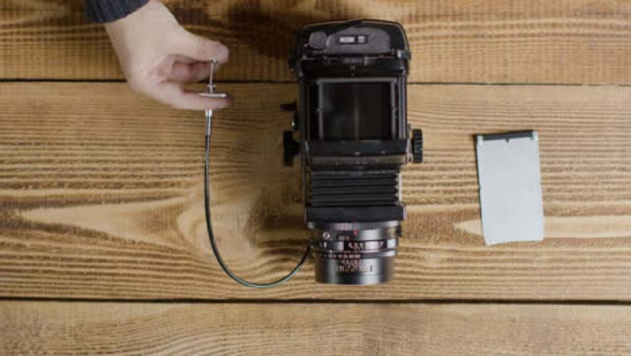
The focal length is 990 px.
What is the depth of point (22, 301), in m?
1.062
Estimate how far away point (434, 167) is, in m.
1.047
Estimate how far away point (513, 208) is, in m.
1.044
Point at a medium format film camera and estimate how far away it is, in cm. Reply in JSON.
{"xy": [348, 147], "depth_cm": 91.5}
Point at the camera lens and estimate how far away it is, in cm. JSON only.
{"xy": [355, 252], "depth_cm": 94.8}
